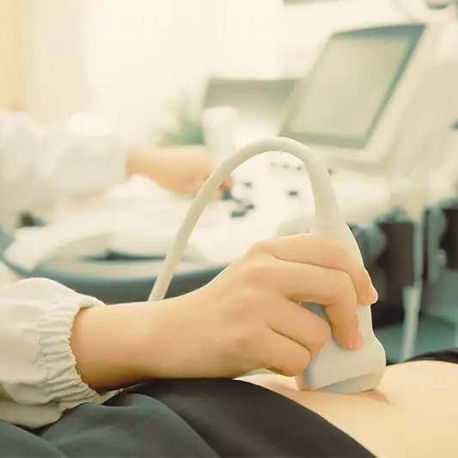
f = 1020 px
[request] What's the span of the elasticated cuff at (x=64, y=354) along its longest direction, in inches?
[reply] About 3.5 inches.
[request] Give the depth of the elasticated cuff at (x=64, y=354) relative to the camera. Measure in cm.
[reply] It's 81.5 centimetres away.
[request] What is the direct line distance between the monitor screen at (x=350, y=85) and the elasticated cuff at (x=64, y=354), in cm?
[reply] My estimate is 94.2 centimetres.
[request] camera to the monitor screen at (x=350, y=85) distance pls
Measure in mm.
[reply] Maybe 1659 millimetres.
